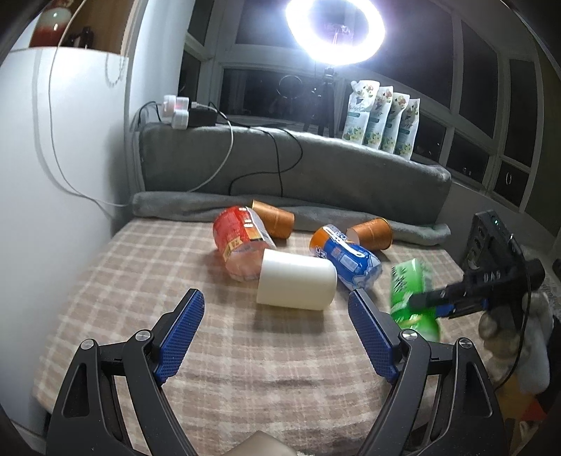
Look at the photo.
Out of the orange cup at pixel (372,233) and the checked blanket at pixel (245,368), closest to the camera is the checked blanket.
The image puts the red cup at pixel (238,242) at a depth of 27.5 cm.
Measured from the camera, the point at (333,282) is 24.9 cm away.
